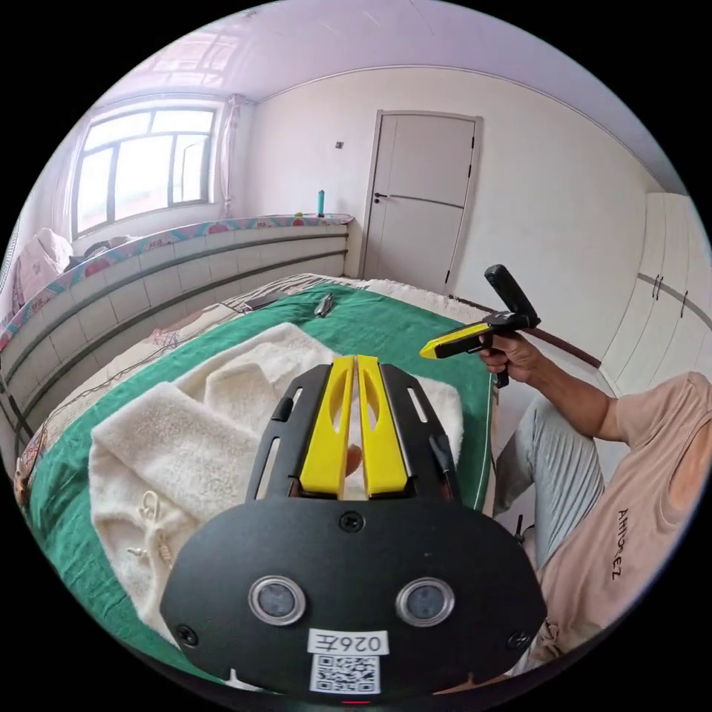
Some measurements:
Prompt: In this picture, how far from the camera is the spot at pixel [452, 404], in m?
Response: 0.366

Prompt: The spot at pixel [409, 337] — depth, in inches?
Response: 25.0

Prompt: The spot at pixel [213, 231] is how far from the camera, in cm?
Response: 97.7

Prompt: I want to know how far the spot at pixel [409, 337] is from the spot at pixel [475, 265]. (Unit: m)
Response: 1.828

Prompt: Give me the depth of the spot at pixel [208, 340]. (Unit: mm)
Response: 491

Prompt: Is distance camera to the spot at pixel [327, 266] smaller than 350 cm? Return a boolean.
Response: true

